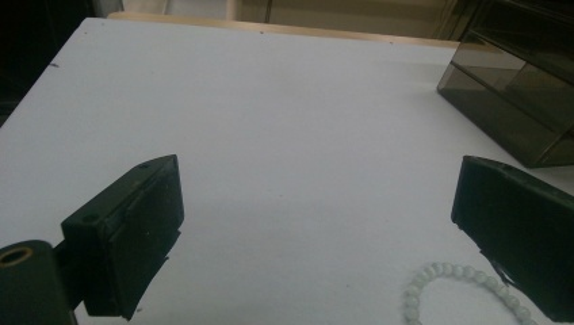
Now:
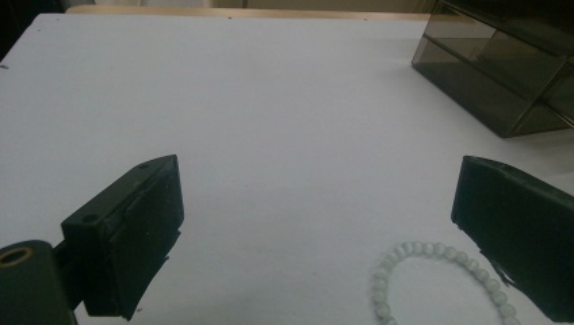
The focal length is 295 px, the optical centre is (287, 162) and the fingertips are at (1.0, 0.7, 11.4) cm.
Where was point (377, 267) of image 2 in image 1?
[409, 284]
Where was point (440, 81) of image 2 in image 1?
[466, 108]
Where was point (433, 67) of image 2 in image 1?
[459, 93]
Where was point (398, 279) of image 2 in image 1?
[429, 299]
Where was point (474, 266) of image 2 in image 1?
[504, 292]
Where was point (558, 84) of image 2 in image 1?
out of view
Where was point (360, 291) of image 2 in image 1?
[392, 307]
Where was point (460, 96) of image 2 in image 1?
[486, 124]
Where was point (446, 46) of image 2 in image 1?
[473, 74]
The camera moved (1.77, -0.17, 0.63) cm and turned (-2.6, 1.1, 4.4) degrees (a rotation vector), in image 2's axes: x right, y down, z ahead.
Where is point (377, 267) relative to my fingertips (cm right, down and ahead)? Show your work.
Same point in image 1: (409, 284)
Lens distortion: small
With the camera's turn undone = (409, 284) rotated by (2.6, -1.1, -4.4) degrees = (409, 259)
Shift in x = 409 - 377 = 32 px
Pixels from centre = 409 - 287 = 122 px
Depth = (focal length * move right - pixels from centre * move ahead) / shift = (295 * 1.77 - 122 * 0.63) / 32 = (522.15 - 76.86) / 32 = 445.29 / 32 = 13.9 cm
Right of the camera = (x - centre x) * depth / focal length = (377 - 287) * 13.9 / 295 = 4.2 cm
Down from the camera = (y - centre y) * depth / focal length = (267 - 162) * 13.9 / 295 = 4.9 cm
Offset = (right, down, depth) - fingertips = (4.2, 4.9, 13.9) - (1.0, 0.7, 11.4) = (3.2, 4.2, 2.5) cm
Is that point where the fingertips would close? no
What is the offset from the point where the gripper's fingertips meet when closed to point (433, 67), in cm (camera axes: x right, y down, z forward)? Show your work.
Same point in image 1: (459, 93)
Lens distortion: small
With the camera's turn undone = (459, 93) rotated by (2.6, -1.1, -4.4) degrees = (447, 67)
Shift in x = 447 - 433 = 14 px
Pixels from centre = 447 - 287 = 160 px
Depth = (focal length * move right - pixels from centre * move ahead) / shift = (295 * 1.77 - 160 * 0.63) / 14 = (522.15 - 100.8) / 14 = 421.35 / 14 = 30.1 cm
Right of the camera: about 15.1 cm
Down from the camera: about -9.9 cm
Offset = (right, down, depth) - fingertips = (15.1, -9.9, 30.1) - (1.0, 0.7, 11.4) = (14.1, -10.6, 18.7) cm
Is that point where the fingertips would close? no
